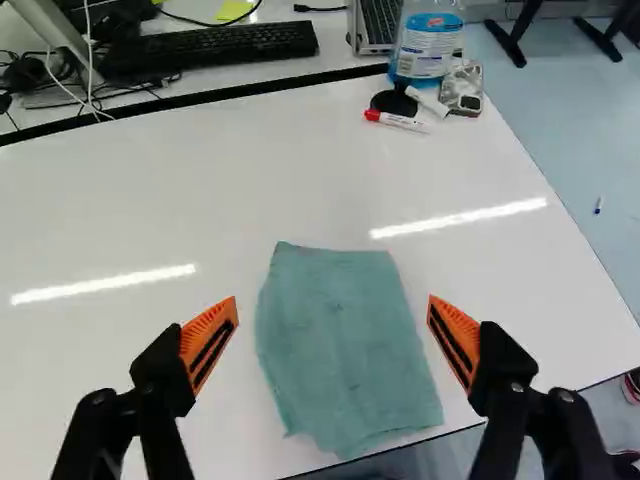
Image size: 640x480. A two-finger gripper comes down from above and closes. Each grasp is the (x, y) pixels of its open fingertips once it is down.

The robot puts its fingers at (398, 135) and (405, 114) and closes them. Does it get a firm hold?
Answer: Yes

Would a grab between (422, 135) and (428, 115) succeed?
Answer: No

